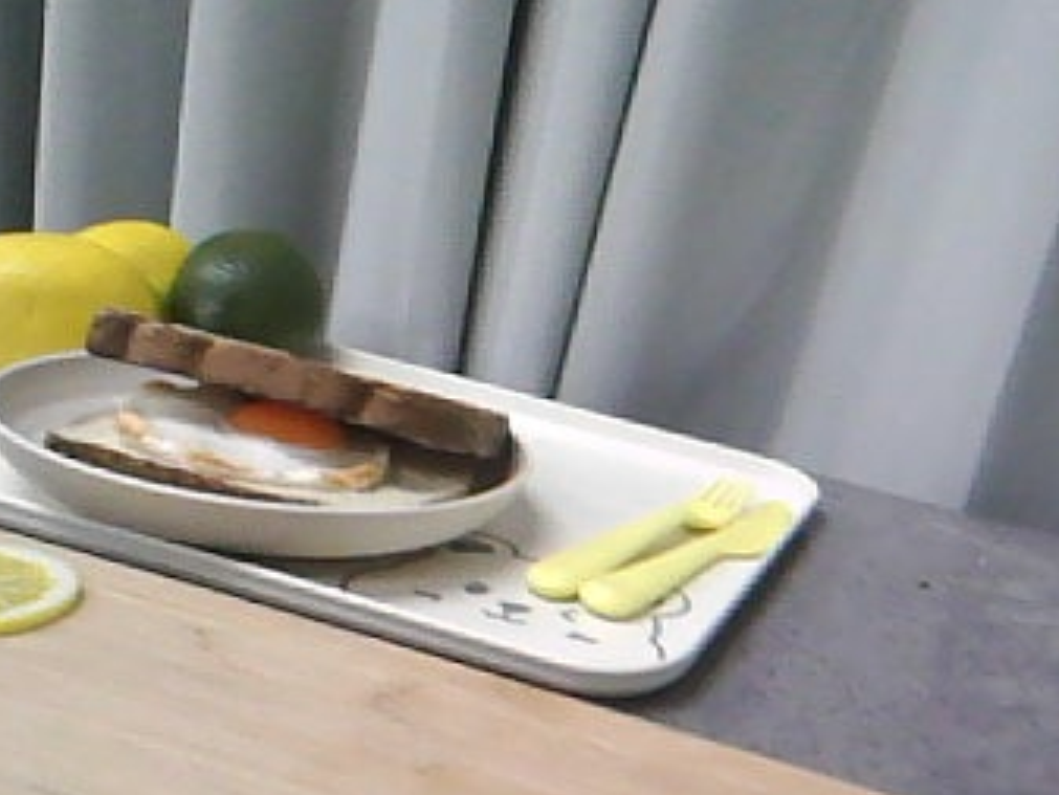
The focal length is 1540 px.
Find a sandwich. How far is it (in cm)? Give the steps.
Location: (271, 425)
Endpoints: (128, 393), (497, 482)
Size in pixels = √((497 - 128)² + (482 - 393)²) = 380 px
Real size ≈ 14.2 cm
Depth = focal length × real size / size in pixels = 1540 × 14.2 / 380 = 57.5 cm
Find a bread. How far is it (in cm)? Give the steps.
Location: (397, 410)
Endpoints: (91, 324), (511, 442)
Size in pixels = √((511 - 91)² + (442 - 324)²) = 436 px
Real size ≈ 15.5 cm
Depth = focal length × real size / size in pixels = 1540 × 15.5 / 436 = 54.7 cm
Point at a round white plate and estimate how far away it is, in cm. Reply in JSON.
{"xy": [42, 394], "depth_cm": 58.9}
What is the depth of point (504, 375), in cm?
81.0
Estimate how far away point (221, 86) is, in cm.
81.0
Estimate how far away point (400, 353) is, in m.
0.814
